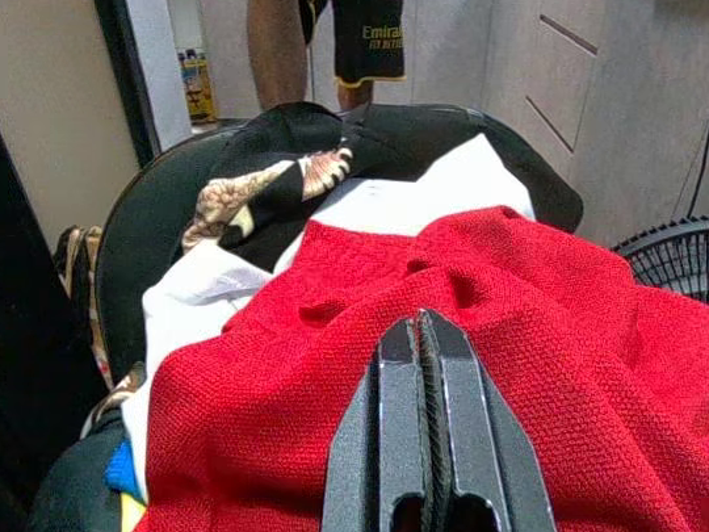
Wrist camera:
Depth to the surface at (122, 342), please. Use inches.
16.5 inches from the camera.
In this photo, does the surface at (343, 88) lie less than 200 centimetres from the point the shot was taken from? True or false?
true
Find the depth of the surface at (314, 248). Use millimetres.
Its depth is about 321 millimetres.
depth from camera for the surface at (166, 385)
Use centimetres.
Somewhere near 16.3 centimetres.
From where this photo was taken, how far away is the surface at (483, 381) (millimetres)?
Its depth is about 83 millimetres.
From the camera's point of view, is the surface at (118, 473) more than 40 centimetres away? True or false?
false
